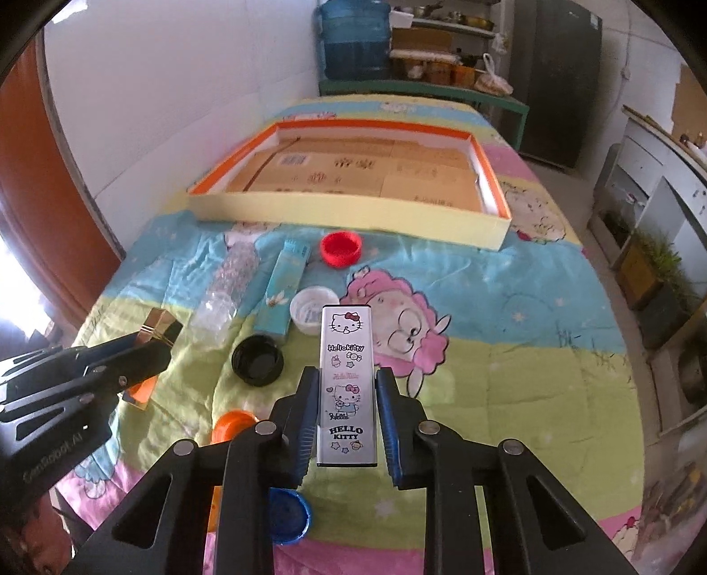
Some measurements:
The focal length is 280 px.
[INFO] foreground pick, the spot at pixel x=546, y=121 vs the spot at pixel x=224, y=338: the spot at pixel x=224, y=338
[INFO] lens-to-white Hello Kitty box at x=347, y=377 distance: 11.5 centimetres
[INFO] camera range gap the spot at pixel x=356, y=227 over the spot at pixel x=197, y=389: 8.4 centimetres
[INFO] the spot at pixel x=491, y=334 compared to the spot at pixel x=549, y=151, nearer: the spot at pixel x=491, y=334
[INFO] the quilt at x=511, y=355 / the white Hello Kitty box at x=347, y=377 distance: 10.9 centimetres
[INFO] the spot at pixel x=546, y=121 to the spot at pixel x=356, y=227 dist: 211.2 centimetres
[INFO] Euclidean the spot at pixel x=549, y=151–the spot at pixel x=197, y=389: 235.8 centimetres
